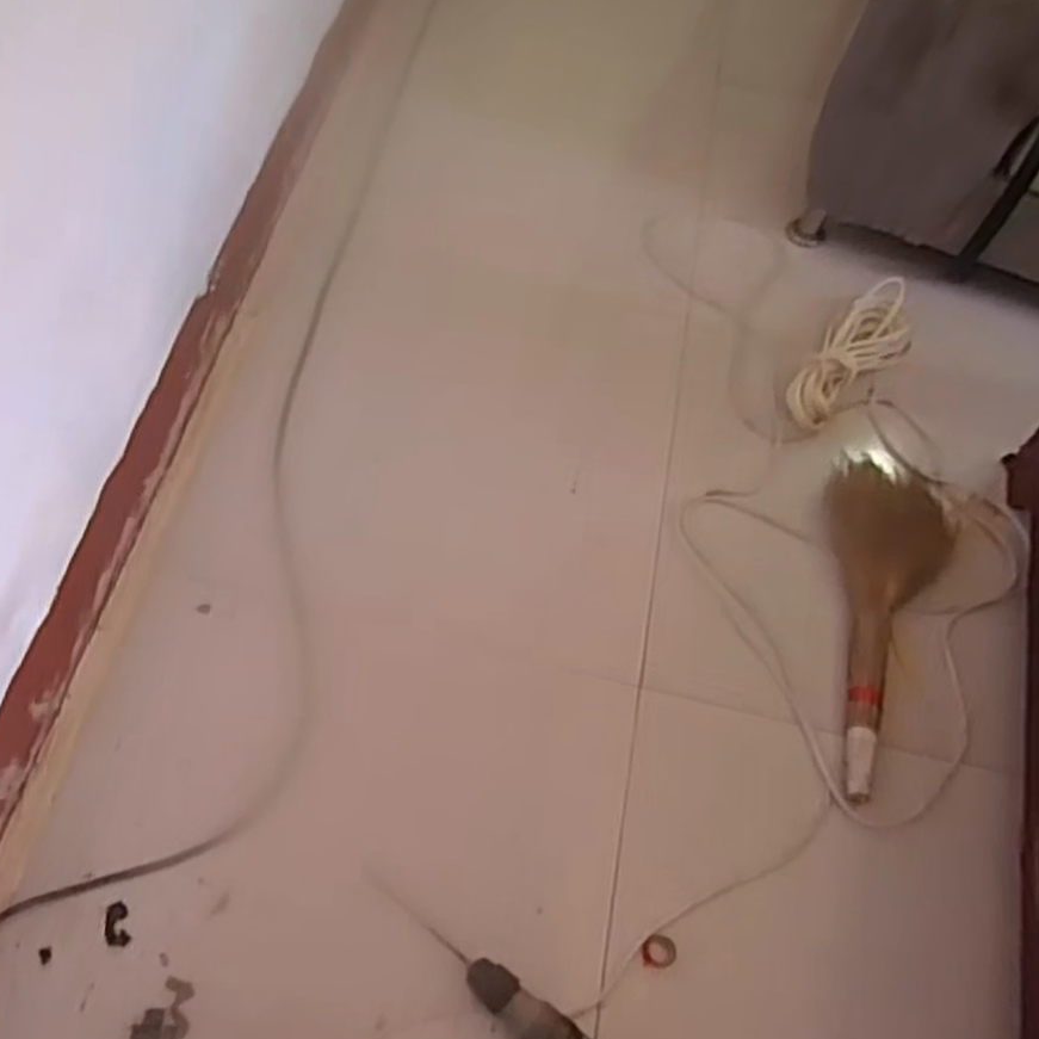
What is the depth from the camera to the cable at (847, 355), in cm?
173.3
